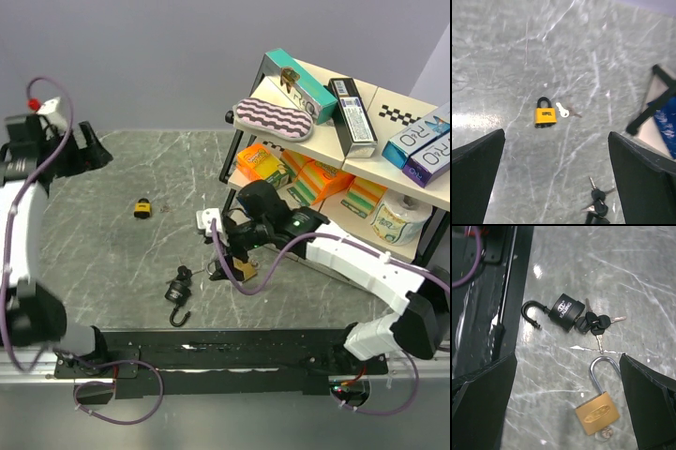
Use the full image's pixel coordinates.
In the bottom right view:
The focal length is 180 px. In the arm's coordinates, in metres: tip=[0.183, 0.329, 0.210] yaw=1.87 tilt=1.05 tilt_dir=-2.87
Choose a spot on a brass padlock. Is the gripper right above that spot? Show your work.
Brass padlock: at (600, 410)
Where the gripper would land: (566, 364)
Gap right in the picture ≈ 0.061 m
Gap up in the picture ≈ -0.078 m
Picture right, in the arm's axes = (cos(yaw), sin(yaw)) = (cos(1.87), sin(1.87)) = (-0.295, 0.956)
Picture up, in the arm's axes = (-sin(yaw), cos(yaw)) = (-0.956, -0.295)
Move = gap right * picture right + gap up * picture up = 0.061 * (-0.295, 0.956) + (-0.078) * (-0.956, -0.295) = (0.057, 0.081) m
New position = tip + move = (0.183, 0.329) + (0.057, 0.081) = (0.240, 0.410) m
Distance to move = sqrt(0.057^2 + 0.081^2) = 0.099 m
Lined up (within 0.02 m)? 0.099 >= 0.02, so no
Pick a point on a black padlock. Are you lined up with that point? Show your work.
Black padlock: at (563, 310)
Where the gripper would land: (566, 364)
Gap right in the picture ≈ -0.008 m
Gap up in the picture ≈ 0.097 m
Picture right, in the arm's axes = (cos(yaw), sin(yaw)) = (cos(1.87), sin(1.87)) = (-0.295, 0.956)
Picture up, in the arm's axes = (-sin(yaw), cos(yaw)) = (-0.956, -0.295)
Move = gap right * picture right + gap up * picture up = -0.008 * (-0.295, 0.956) + 0.097 * (-0.956, -0.295) = (-0.090, -0.036) m
New position = tip + move = (0.183, 0.329) + (-0.090, -0.036) = (0.093, 0.293) m
Distance to move = sqrt((-0.090)^2 + (-0.036)^2) = 0.097 m
Lined up (within 0.02 m)? 0.097 >= 0.02, so no
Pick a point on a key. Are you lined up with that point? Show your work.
Key: at (605, 433)
Where the gripper would land: (566, 364)
Gap right in the picture ≈ 0.071 m
Gap up in the picture ≈ -0.120 m
Picture right, in the arm's axes = (cos(yaw), sin(yaw)) = (cos(1.87), sin(1.87)) = (-0.295, 0.956)
Picture up, in the arm's axes = (-sin(yaw), cos(yaw)) = (-0.956, -0.295)
Move = gap right * picture right + gap up * picture up = 0.071 * (-0.295, 0.956) + (-0.120) * (-0.956, -0.295) = (0.094, 0.103) m
New position = tip + move = (0.183, 0.329) + (0.094, 0.103) = (0.277, 0.432) m
Distance to move = sqrt(0.094^2 + 0.103^2) = 0.139 m
Lined up (within 0.02 m)? 0.139 >= 0.02, so no
